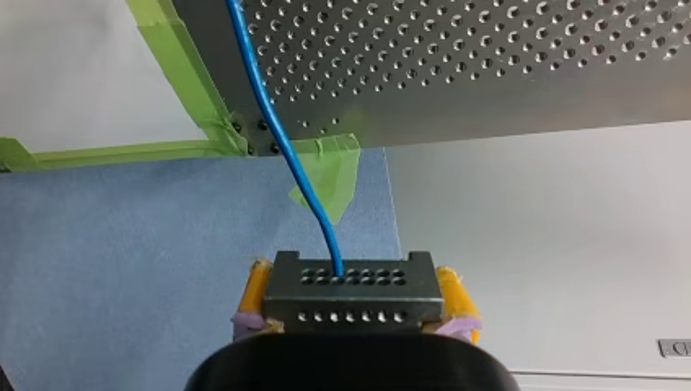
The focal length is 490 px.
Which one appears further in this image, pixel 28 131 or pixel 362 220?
pixel 362 220

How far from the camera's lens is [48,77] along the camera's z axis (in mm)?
487

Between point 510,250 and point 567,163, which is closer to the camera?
point 567,163

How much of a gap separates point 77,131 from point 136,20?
0.188 meters

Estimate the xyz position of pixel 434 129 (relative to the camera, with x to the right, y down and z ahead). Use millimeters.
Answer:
(80, -74, 452)

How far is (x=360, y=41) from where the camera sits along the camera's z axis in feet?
1.296

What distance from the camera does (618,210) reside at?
65.3 centimetres

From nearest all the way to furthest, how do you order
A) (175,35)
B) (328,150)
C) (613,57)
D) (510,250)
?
(613,57) < (175,35) < (328,150) < (510,250)

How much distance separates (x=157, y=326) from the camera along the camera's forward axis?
0.746 metres

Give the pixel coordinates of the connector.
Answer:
(351,285)

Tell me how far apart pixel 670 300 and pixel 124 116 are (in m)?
0.776

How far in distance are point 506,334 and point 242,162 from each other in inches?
18.41

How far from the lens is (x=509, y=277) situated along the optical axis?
0.708 meters

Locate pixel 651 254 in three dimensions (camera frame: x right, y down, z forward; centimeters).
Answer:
(42.2, 6.4, 68.6)

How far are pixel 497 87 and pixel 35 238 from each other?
0.652m

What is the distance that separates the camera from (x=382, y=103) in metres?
0.438

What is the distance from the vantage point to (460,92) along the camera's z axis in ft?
1.368

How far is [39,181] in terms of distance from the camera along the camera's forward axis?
65.9 centimetres
